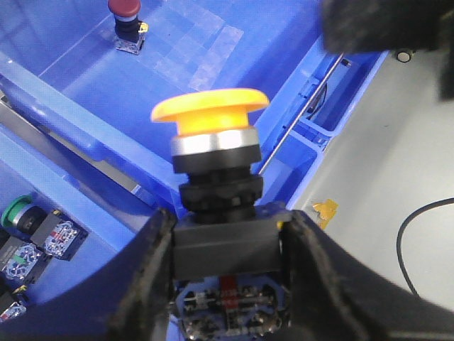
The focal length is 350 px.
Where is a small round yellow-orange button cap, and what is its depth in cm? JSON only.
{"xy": [215, 110], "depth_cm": 10.7}
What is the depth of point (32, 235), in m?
0.35
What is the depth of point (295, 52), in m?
0.52
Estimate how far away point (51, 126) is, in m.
0.30
